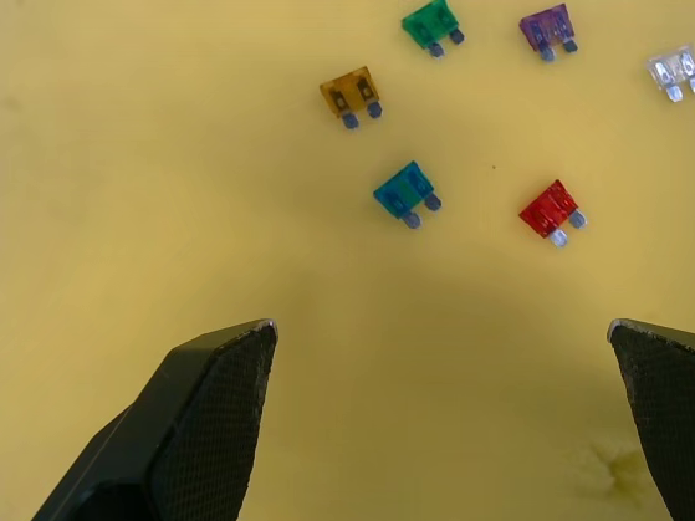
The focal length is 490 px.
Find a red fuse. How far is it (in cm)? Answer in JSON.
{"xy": [553, 205], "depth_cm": 15.3}
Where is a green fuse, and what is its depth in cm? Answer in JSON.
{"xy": [432, 24], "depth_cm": 16.3}
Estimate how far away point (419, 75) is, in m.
0.164
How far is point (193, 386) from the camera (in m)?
0.068
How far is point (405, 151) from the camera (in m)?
0.160
